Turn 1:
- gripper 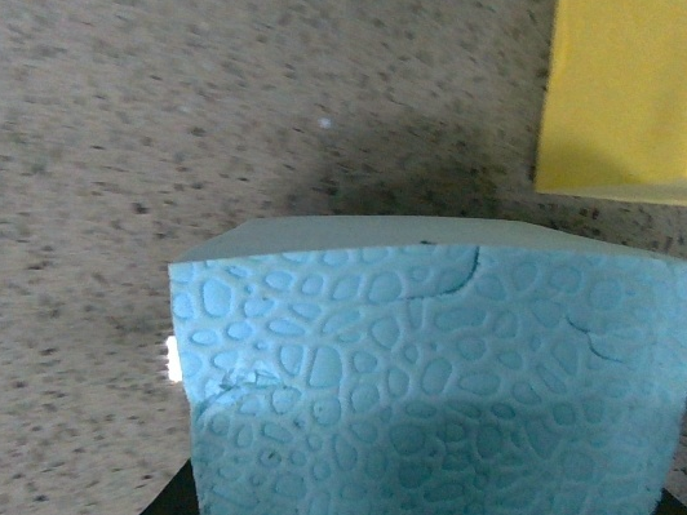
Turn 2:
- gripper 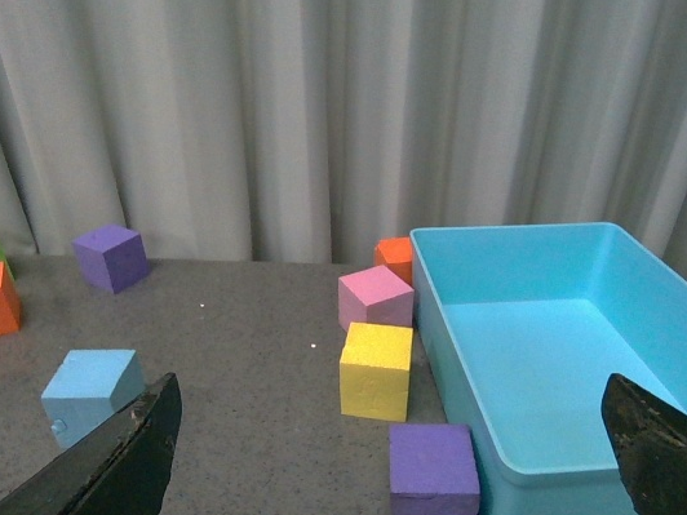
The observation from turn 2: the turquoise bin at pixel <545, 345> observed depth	54 cm
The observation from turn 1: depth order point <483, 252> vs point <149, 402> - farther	Point <149, 402>
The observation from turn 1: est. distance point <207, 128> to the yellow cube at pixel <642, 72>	9 cm
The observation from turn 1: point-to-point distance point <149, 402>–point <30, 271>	4 cm
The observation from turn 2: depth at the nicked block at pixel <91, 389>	40 cm
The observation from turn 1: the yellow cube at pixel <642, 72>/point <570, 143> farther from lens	Point <570, 143>
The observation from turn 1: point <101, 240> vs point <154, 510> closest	Point <154, 510>
